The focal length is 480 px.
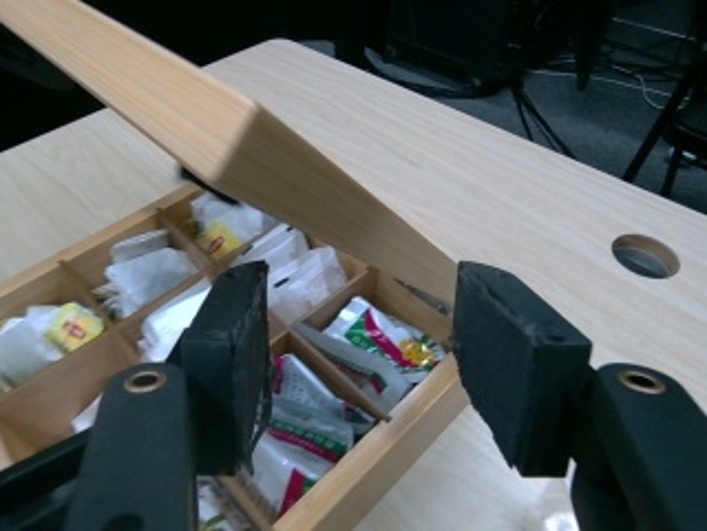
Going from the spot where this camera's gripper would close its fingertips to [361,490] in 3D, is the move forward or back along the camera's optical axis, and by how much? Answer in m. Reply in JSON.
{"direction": "forward", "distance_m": 0.110}

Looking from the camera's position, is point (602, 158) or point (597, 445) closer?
point (597, 445)

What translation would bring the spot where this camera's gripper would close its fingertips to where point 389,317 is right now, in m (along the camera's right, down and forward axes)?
(0.020, 0.025, 0.176)

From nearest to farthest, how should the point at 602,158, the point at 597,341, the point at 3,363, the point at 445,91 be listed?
the point at 3,363 < the point at 597,341 < the point at 602,158 < the point at 445,91

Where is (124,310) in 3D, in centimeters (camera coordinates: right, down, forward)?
(-13.4, 2.7, 27.2)

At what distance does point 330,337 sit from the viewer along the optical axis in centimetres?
25.2

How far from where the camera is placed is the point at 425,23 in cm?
173.5

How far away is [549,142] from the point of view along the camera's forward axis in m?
1.602

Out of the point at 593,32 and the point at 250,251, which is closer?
the point at 250,251

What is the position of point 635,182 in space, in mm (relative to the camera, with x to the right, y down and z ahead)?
(822, -243, 1461)

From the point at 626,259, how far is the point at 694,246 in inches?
2.30

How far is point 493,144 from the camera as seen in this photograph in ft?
1.663

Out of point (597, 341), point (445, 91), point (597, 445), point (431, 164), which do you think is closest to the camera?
point (597, 445)

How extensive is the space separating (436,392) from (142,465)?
19.8 cm

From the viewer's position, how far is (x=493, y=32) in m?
1.620

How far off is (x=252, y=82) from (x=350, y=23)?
1187 mm

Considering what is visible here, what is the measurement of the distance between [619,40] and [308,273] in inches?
89.37

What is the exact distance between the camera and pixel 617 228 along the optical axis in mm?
424

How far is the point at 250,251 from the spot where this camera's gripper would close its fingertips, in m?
0.197

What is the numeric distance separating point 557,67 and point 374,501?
2.051 meters

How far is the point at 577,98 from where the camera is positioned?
1.796m

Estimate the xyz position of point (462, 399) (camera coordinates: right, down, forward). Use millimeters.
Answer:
(63, 78, 285)

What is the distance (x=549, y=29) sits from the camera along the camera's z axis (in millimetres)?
1819

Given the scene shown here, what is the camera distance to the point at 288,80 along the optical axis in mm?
597

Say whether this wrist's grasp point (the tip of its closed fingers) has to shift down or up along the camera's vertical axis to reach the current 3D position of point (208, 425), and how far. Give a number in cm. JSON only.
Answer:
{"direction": "down", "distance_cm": 1.8}

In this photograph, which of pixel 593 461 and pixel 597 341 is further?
pixel 597 341

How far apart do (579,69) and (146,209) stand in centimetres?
170.4
